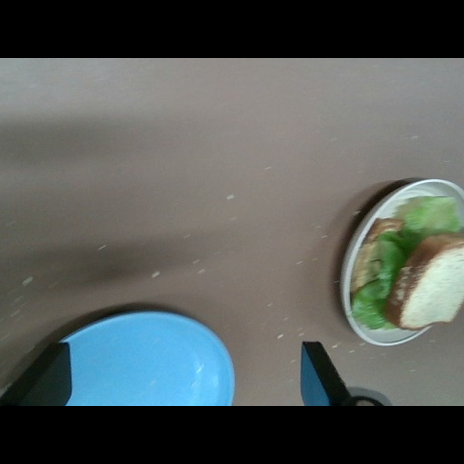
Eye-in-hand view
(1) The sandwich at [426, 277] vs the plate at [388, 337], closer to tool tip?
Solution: sandwich
